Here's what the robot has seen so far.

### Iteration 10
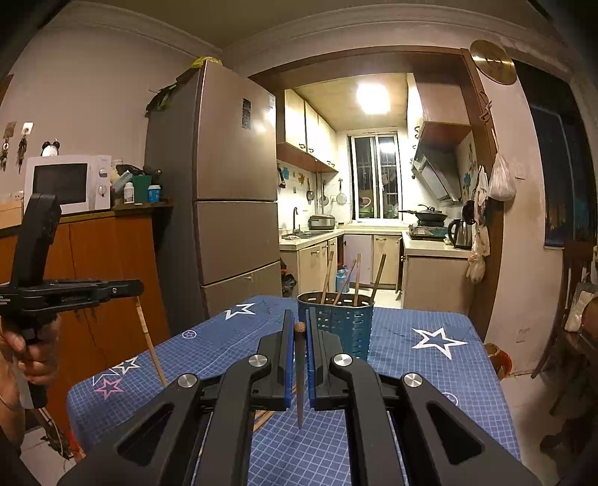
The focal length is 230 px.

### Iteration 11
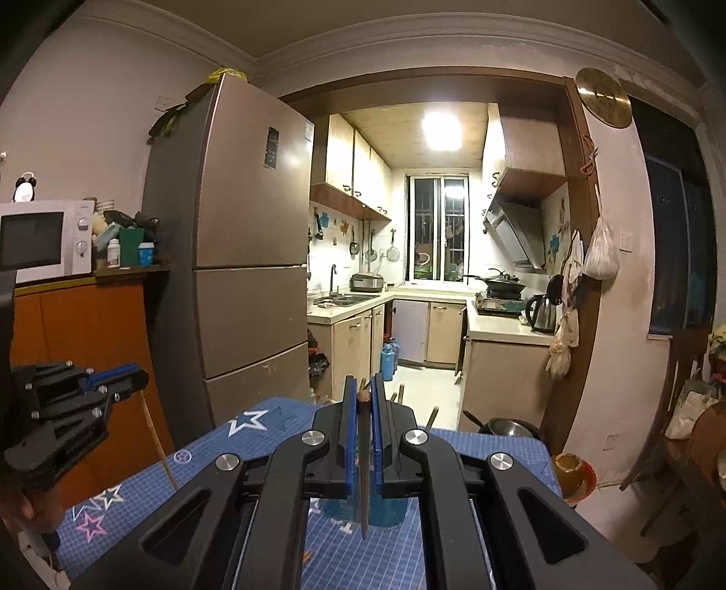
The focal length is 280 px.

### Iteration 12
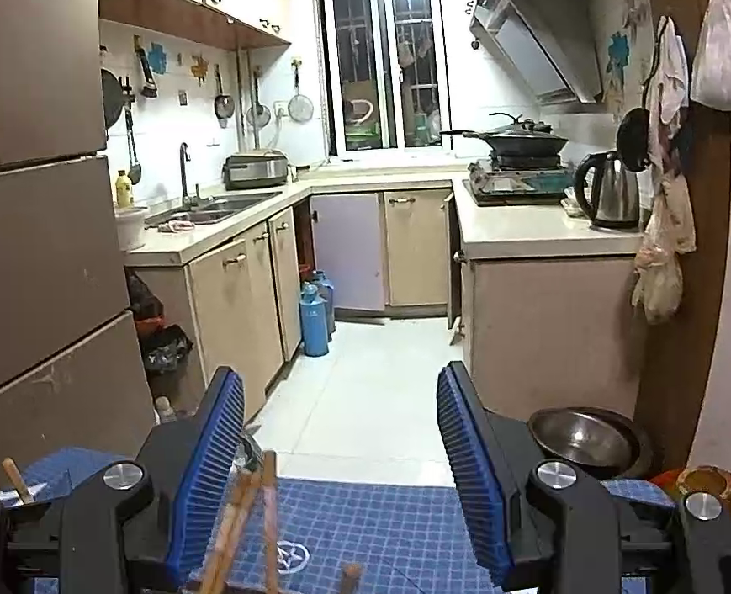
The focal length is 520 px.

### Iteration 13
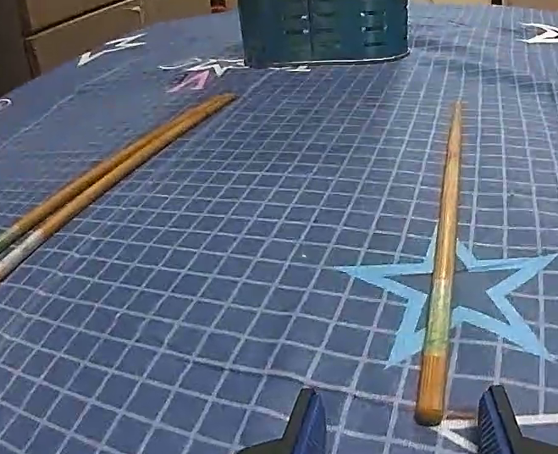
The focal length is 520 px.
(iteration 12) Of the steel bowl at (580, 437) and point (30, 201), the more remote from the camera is the steel bowl at (580, 437).
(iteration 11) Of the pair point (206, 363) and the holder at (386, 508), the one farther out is point (206, 363).
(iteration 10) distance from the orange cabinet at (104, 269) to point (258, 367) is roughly 97 centimetres
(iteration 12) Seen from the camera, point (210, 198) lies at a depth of 258 centimetres.
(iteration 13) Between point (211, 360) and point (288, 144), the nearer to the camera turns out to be point (211, 360).
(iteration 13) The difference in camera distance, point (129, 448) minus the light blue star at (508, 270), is -3 centimetres.
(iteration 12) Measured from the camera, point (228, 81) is 282 centimetres away.
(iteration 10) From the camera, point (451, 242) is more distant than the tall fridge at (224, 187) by 44 centimetres.
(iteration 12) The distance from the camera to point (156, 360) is 142 centimetres.
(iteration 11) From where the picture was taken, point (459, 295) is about 287 centimetres away.
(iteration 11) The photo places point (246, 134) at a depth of 77 centimetres.
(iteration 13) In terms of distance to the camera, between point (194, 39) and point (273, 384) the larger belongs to point (194, 39).
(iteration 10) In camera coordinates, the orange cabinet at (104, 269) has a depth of 68 centimetres.
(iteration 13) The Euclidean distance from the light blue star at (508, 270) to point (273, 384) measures 9 centimetres.
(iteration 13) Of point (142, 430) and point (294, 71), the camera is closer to point (142, 430).
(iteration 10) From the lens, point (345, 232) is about 298 centimetres away.
